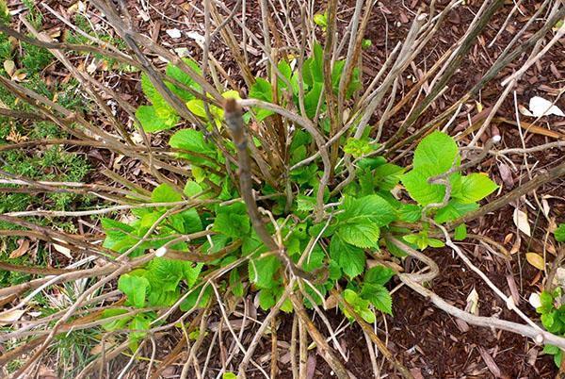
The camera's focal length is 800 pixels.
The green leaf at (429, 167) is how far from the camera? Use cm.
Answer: That's 101.5 centimeters.
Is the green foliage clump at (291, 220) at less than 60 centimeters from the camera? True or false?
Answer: False.
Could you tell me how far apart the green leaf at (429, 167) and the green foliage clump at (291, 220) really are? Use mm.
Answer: Looks like 316 millimeters.
